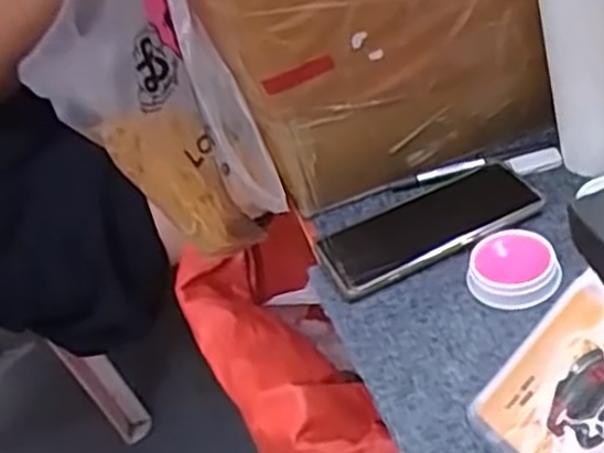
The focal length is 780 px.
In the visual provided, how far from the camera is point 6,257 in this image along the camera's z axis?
3.505ft

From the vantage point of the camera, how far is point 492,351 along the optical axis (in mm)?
469

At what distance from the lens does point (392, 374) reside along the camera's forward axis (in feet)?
1.557

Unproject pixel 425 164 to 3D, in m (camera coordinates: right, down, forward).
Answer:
(0.098, -0.049, 0.616)

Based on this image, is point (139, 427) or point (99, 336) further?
point (139, 427)

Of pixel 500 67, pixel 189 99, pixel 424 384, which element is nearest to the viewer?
pixel 424 384

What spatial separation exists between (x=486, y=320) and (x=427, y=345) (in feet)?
0.135

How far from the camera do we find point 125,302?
110.8 cm

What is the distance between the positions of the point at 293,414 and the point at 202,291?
0.207 meters

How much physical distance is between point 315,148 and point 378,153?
0.157ft

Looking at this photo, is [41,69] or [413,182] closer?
[413,182]

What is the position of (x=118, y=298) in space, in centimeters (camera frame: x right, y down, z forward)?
(-23.1, 9.3, 110.1)

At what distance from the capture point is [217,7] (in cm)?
54.7

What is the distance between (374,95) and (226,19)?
0.109 metres

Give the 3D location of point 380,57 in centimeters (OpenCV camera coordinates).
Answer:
(5.3, -11.4, 52.6)

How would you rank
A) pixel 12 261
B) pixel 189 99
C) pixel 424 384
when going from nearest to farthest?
pixel 424 384 < pixel 189 99 < pixel 12 261

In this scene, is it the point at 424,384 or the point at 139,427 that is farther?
the point at 139,427

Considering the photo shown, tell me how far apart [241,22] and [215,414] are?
984 millimetres

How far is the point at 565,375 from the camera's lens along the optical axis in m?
0.409

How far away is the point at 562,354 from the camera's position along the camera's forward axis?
1.355 ft

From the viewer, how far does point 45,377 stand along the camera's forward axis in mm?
1604

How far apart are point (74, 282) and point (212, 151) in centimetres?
49.8

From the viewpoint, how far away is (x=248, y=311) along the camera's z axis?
2.720 ft
